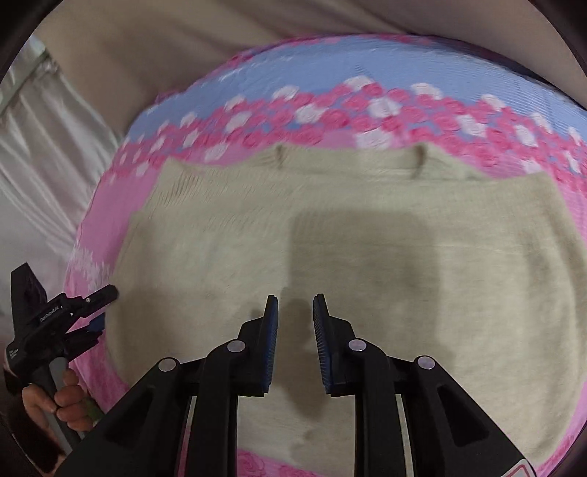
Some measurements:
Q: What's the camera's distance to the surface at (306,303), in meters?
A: 0.163
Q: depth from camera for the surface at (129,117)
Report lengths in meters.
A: 0.496
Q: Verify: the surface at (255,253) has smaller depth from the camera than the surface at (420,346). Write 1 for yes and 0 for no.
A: 0
